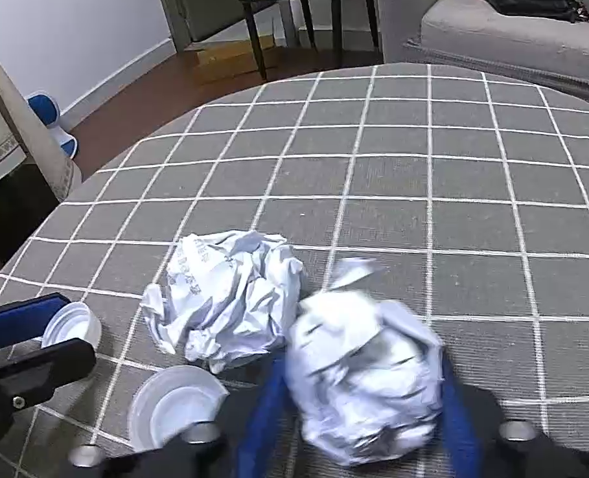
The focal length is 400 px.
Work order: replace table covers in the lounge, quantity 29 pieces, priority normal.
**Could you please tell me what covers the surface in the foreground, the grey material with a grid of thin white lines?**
A checked tablecloth

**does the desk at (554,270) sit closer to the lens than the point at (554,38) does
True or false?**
true

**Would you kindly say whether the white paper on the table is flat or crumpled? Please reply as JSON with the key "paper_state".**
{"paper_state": "crumpled"}

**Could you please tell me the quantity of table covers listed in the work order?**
The work order lists 29 pieces.

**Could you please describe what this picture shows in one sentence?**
A gripper is at a table with a grey and white checked cloth, where there are two balls of crumpled white paper and two small whitish round caps, with chair legs and a sofa in the background.

